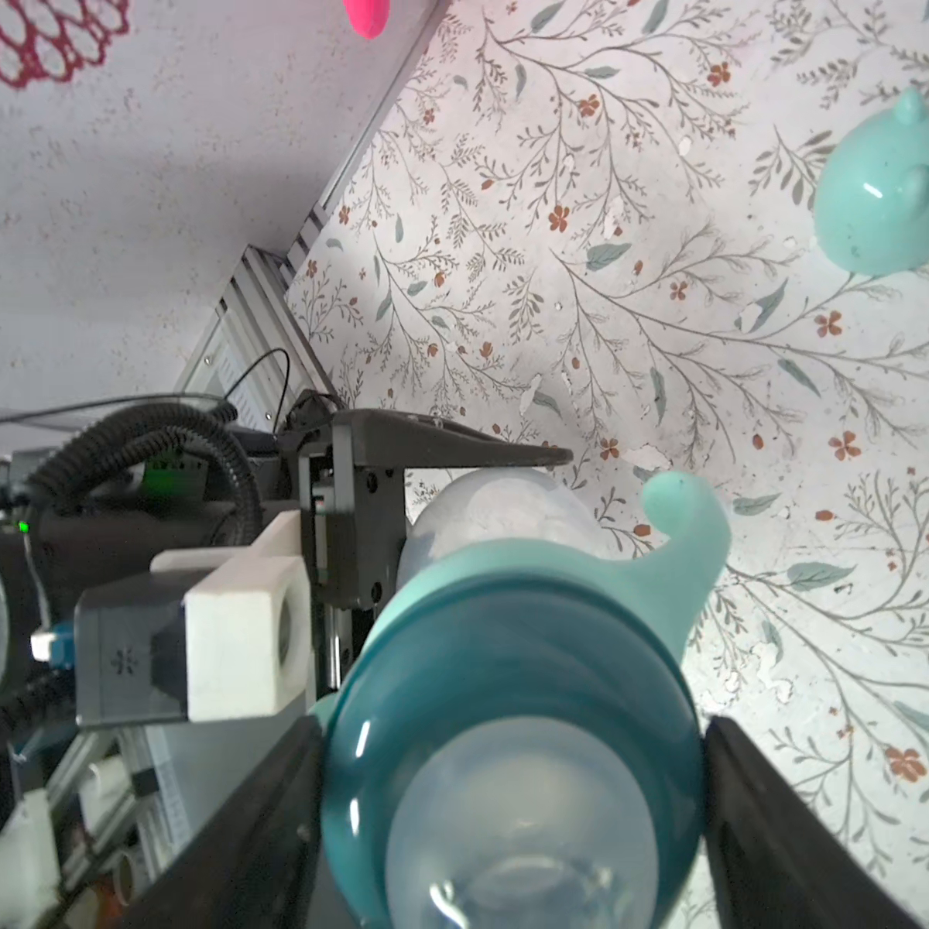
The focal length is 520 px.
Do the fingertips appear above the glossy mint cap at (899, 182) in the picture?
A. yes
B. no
B
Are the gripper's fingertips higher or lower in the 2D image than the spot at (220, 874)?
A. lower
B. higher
B
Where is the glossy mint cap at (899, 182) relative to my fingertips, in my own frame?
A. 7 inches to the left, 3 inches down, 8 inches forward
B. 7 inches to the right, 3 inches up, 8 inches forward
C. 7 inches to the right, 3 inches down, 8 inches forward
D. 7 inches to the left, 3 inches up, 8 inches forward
B
